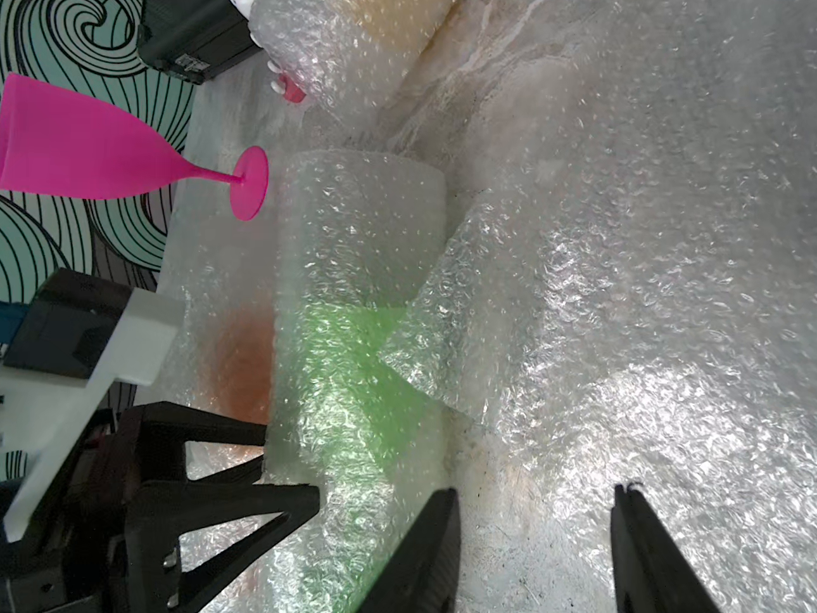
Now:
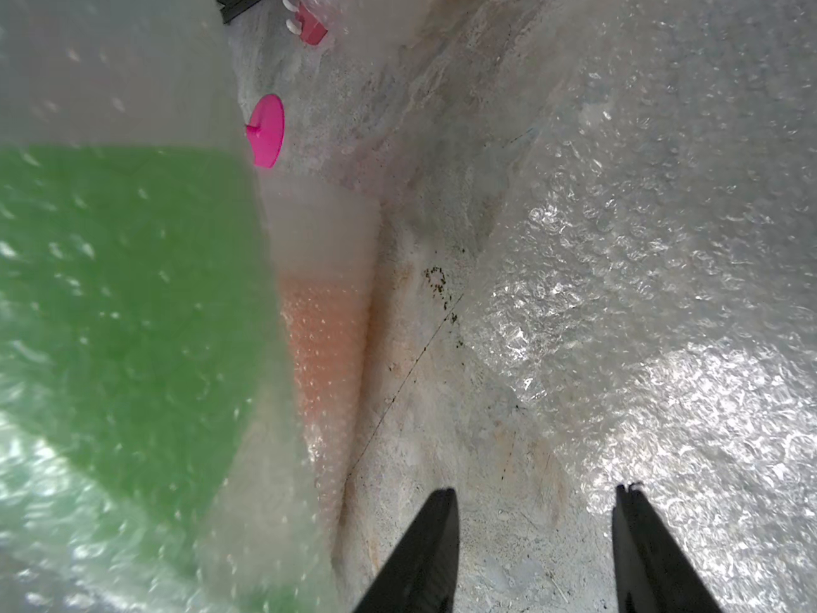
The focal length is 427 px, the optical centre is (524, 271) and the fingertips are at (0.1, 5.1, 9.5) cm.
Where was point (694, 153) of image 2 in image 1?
[630, 205]
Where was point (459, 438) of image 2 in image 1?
[439, 462]
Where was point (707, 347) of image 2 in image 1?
[645, 366]
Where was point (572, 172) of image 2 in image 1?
[529, 219]
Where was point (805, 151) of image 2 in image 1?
[712, 204]
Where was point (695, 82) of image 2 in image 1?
[628, 146]
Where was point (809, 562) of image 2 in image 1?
[732, 544]
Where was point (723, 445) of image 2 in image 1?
[662, 449]
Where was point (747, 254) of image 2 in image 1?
[672, 288]
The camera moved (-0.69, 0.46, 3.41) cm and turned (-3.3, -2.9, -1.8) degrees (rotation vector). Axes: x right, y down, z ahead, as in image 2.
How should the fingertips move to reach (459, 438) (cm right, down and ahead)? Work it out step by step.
In image 1: (439, 462)
Lens distortion: small, but non-square pixels can throw off triangulation
Depth ≈ 25.3 cm
Right of the camera ≈ -3.9 cm
Down from the camera ≈ 9.2 cm
From the fingertips = (right, down, depth) - fingertips = (-3.9, 9.2, 25.3) - (0.1, 5.1, 9.5) = (-4.0, 4.1, 15.8) cm
Between the fingers? no
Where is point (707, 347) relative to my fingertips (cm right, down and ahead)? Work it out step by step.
In image 1: (645, 366)
Lens distortion: small
With the camera's turn undone = (645, 366) rotated by (3.3, 2.9, 1.8) degrees = (664, 346)
Shift in x = 664 - 707 = -43 px
Pixels from centre = 664 - 524 = 140 px
Depth = (focal length * move right - pixels from centre * move ahead) / shift = (427 * (-0.69) - 140 * 3.41) / (-43) = (-294.63 - 477.4) / (-43) = -772.03 / (-43) = 18.0 cm
Right of the camera ≈ 7.7 cm
Down from the camera ≈ 3.0 cm
From the fingertips = (right, down, depth) - fingertips = (7.7, 3.0, 18.0) - (0.1, 5.1, 9.5) = (7.6, -2.1, 8.5) cm
Between the fingers? no
